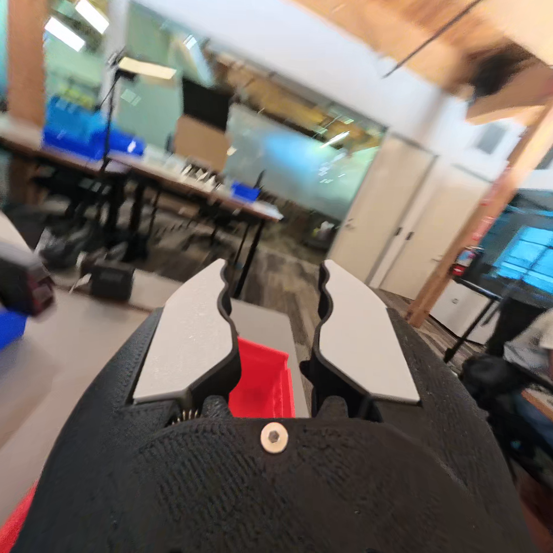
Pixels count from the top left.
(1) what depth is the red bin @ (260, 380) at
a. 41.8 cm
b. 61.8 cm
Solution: a. 41.8 cm
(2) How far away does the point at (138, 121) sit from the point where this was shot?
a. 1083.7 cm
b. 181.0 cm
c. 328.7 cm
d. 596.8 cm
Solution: c. 328.7 cm
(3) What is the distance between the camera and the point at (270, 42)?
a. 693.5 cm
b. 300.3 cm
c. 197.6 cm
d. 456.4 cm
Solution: b. 300.3 cm
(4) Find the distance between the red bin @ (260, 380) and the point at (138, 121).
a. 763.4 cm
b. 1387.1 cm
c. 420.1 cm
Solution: c. 420.1 cm
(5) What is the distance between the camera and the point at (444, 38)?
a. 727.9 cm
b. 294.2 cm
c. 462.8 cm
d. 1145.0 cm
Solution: b. 294.2 cm
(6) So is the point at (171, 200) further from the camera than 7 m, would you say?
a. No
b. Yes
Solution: a. No
